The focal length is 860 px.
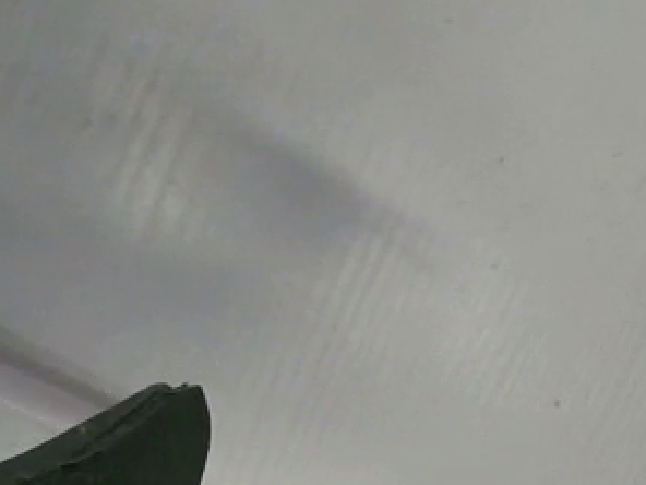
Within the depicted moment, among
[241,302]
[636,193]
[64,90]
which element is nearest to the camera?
[64,90]

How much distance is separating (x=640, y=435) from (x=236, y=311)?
13.7 centimetres

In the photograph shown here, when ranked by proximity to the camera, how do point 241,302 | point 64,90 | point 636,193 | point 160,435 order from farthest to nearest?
point 636,193, point 241,302, point 64,90, point 160,435

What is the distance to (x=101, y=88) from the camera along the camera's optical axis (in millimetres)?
187

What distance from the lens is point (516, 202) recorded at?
0.738 ft

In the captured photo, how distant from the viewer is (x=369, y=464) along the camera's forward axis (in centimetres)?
22.6

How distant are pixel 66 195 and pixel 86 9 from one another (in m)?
0.038

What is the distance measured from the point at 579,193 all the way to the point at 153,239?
114 millimetres

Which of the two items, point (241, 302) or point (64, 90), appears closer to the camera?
point (64, 90)

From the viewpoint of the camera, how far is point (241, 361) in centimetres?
20.9

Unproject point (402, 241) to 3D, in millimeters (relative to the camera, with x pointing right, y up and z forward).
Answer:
(21, 0, 216)

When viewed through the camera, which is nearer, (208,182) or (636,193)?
(208,182)

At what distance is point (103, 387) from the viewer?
0.200 metres

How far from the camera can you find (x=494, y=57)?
0.214 metres

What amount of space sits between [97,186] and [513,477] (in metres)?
0.141

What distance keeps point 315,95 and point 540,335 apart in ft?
0.306

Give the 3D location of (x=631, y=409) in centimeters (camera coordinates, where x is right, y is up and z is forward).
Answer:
(9.6, -5.2, 25.3)

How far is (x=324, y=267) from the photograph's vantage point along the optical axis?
211mm

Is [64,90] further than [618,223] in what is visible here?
No

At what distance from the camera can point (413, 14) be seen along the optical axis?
8.08 inches

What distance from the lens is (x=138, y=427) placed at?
12.2 cm

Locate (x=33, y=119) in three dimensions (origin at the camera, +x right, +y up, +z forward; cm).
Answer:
(-5.8, 2.5, 18.5)

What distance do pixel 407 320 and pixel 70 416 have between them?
8.3cm
